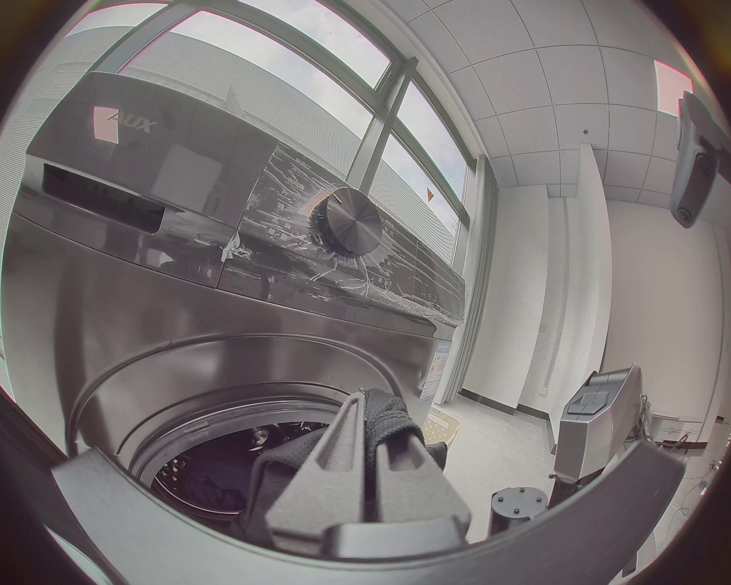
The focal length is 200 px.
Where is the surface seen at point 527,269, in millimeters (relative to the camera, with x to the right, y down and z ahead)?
(1781, -245, 1804)

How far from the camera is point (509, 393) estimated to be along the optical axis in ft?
5.46

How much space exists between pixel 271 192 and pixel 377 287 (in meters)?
0.12

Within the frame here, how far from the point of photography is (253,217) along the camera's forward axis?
0.358 ft

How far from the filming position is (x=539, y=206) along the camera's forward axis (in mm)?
1815

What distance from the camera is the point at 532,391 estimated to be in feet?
5.36

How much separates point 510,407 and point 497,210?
7.547 feet

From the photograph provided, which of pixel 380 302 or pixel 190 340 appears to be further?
pixel 380 302

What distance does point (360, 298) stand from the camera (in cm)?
17.7

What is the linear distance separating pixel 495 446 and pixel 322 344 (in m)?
1.77

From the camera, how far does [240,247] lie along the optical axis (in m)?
0.11

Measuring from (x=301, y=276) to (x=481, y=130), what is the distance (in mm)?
2578

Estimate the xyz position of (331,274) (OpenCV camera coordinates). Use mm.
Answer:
(-27, -13, 152)

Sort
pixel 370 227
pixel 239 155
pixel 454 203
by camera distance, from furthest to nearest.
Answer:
pixel 454 203
pixel 370 227
pixel 239 155

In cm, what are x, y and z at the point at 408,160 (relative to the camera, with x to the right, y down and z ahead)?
(30.8, -93.2, 124.7)

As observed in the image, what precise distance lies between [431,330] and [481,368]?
2.16 meters

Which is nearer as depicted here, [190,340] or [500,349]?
[190,340]

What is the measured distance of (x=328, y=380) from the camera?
7.16 inches

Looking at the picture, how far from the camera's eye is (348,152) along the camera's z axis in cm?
98.4

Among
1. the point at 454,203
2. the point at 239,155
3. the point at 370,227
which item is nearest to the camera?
the point at 239,155

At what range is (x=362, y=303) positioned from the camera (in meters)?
0.18

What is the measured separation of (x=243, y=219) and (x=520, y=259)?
2546 millimetres

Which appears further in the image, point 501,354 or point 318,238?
point 501,354
